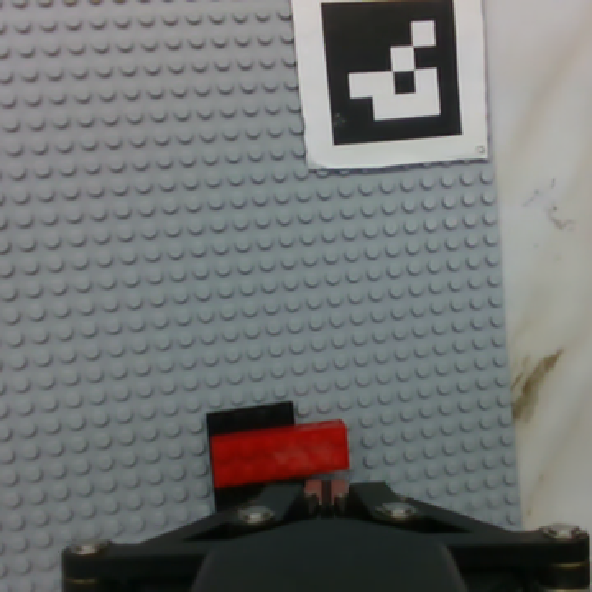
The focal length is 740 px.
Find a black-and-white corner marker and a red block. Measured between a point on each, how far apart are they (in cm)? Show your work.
Black-and-white corner marker: at (388, 55), depth ≈ 27.4 cm
Red block: at (272, 454), depth ≈ 26.4 cm
Difference across the image ≈ 15.1 cm
Depth difference = 27.4 - 26.4 = 1.0 cm
Distance = sqrt(difference across the image^2 + depth difference^2) = sqrt(15.1^2 + 1.0^2) = 15.1 cm
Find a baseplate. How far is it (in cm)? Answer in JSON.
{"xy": [99, 273], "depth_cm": 26.0}
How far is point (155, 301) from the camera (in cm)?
26.4
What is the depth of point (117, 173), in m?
0.259
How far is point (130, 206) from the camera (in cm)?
26.0
